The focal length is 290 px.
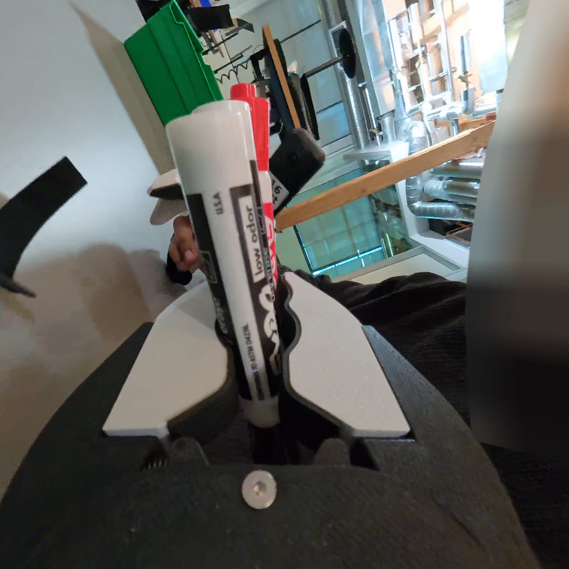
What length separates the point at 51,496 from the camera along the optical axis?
0.158 feet

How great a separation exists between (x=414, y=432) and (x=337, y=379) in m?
0.020

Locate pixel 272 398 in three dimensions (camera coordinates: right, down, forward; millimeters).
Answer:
(-5, 40, 99)

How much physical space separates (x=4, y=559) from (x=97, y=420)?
24 mm

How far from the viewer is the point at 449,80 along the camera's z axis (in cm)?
346.8

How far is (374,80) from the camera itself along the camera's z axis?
14.841 feet

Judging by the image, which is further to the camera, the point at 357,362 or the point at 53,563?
the point at 357,362

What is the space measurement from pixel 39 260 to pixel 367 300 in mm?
393

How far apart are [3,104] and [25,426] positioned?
210 millimetres

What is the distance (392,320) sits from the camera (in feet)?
1.292

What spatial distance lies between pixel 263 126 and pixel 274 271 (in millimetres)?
53

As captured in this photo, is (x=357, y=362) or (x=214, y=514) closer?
(x=214, y=514)

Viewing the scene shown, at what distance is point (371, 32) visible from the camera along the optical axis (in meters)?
4.343

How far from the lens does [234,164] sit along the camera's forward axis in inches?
2.87

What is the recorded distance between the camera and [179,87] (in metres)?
0.477

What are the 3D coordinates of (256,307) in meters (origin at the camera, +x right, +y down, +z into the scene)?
(-0.009, 0.007, 0.085)

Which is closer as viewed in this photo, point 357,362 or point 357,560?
point 357,560

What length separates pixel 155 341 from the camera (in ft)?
0.273

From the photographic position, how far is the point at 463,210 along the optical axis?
3.403 metres

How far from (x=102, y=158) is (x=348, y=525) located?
34.3cm

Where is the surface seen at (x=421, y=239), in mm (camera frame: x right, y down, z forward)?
(1945, -638, 4338)
